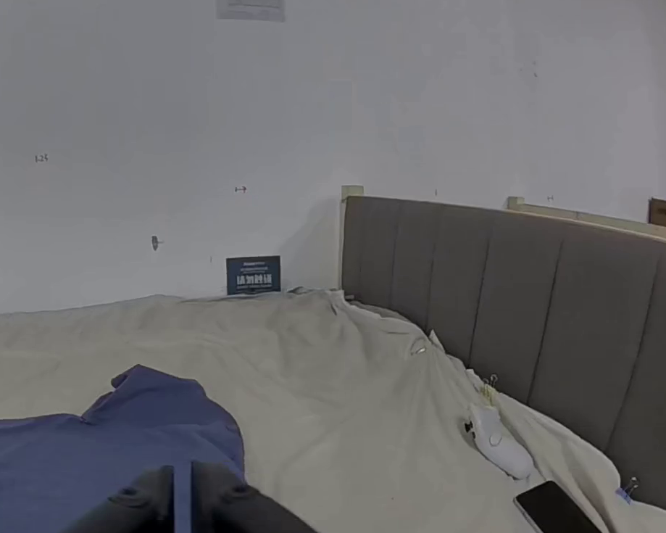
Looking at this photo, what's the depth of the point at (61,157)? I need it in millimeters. ~997 millimeters
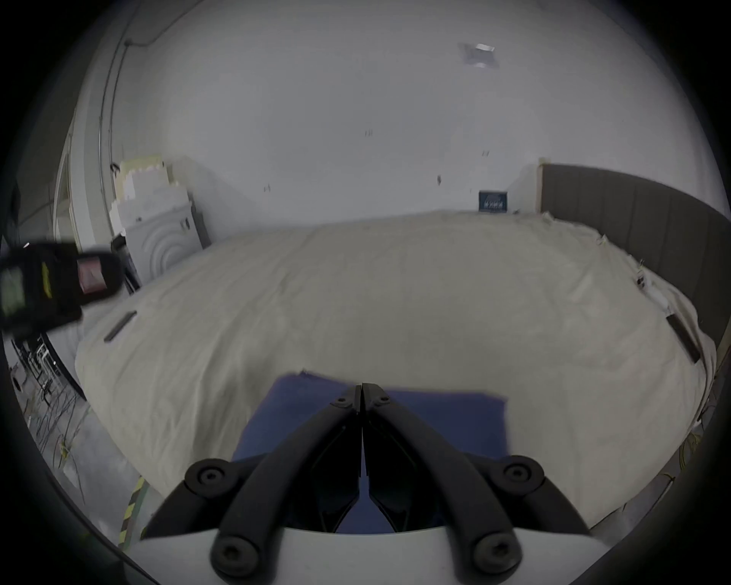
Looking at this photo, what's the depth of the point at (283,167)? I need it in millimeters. ~861 millimeters
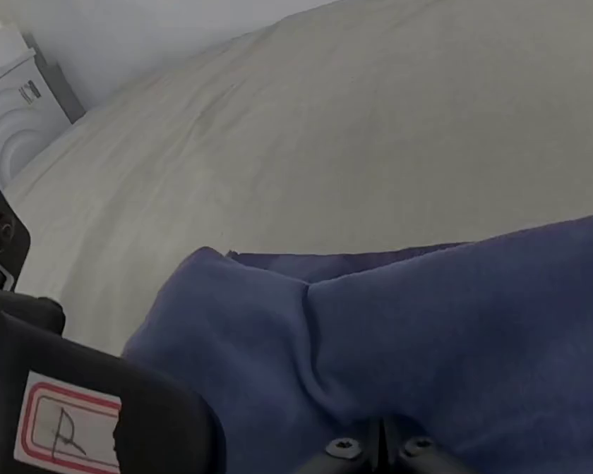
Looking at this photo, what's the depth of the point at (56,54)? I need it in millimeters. ~1346 millimeters
